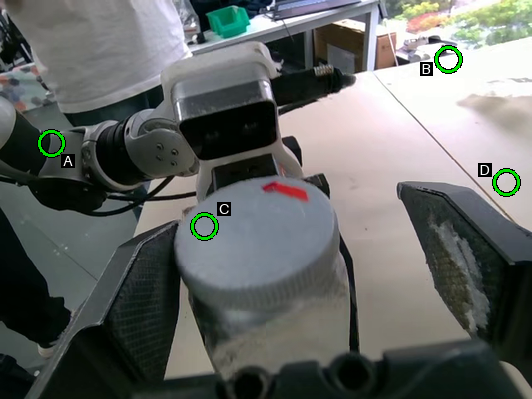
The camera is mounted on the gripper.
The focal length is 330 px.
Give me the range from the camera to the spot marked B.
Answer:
64.5 cm
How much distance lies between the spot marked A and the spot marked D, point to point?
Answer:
44.4 cm
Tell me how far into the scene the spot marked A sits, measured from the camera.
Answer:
27.7 cm
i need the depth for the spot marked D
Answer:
34.5 cm
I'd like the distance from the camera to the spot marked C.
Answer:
9.8 cm
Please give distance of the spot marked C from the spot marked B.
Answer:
72.8 cm
